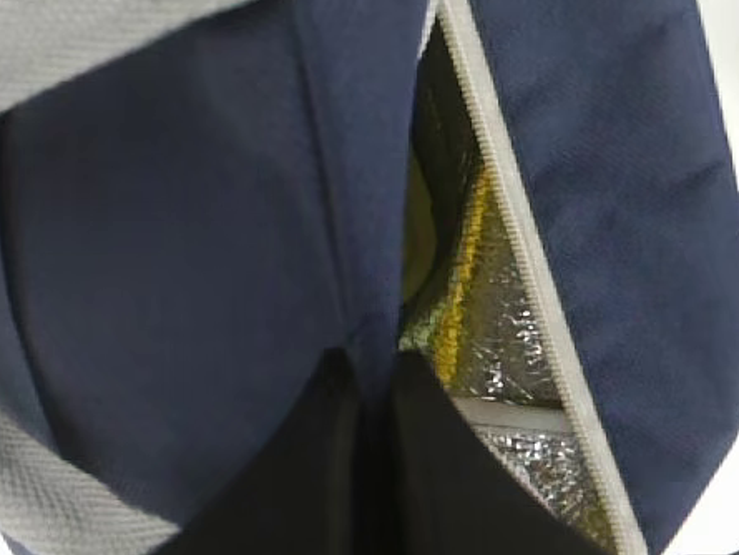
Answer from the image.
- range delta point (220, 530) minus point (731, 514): -414mm
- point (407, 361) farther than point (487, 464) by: 29mm
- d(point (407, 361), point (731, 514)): 441mm
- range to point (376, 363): 110mm
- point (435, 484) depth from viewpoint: 84mm
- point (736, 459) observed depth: 486mm
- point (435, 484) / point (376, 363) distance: 29mm
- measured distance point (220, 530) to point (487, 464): 30mm
